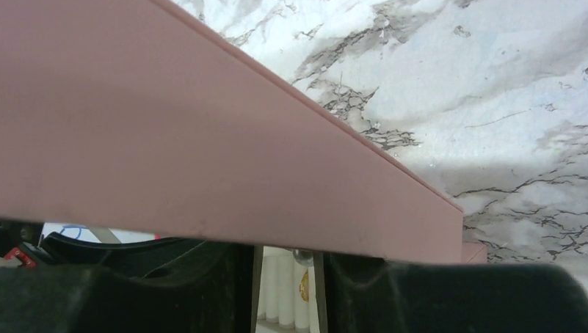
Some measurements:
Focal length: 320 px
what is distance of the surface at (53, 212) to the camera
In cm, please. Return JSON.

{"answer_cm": 4.9}

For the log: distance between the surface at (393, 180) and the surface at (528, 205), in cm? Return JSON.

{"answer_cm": 13.7}

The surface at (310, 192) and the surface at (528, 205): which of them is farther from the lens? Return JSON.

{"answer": "surface at (528, 205)"}

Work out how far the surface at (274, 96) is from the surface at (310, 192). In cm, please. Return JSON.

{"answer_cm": 2.7}

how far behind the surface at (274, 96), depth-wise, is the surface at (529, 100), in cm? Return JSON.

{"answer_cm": 11.7}

